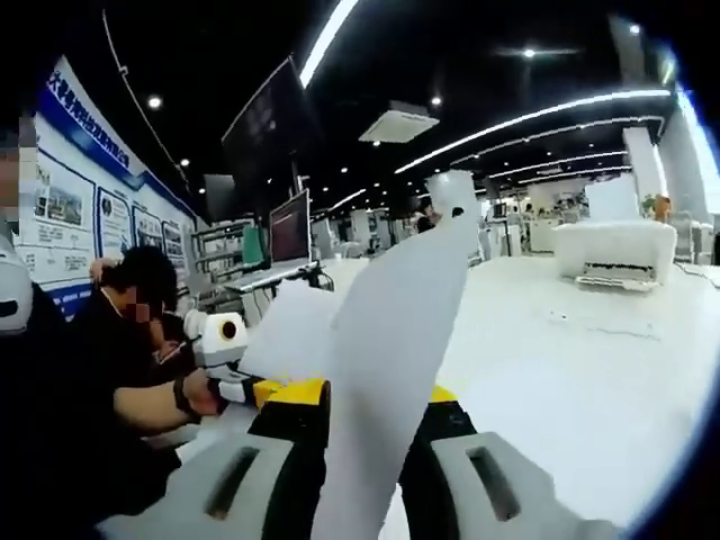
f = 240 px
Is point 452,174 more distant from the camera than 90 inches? Yep.
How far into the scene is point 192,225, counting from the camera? Around 443.3 centimetres.
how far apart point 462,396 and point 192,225 Around 595.0 centimetres.
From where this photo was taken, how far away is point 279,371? Around 23.8 centimetres.
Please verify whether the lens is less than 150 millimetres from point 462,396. Nope.
